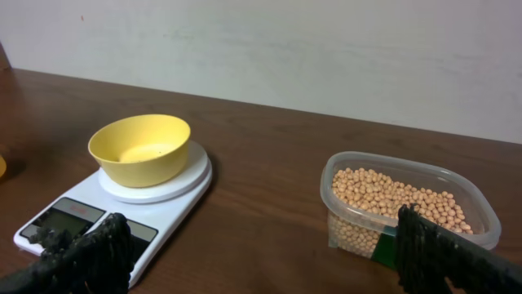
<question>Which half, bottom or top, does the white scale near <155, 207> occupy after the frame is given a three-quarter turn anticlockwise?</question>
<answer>top</answer>
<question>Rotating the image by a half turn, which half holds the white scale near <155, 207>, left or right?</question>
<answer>right</answer>
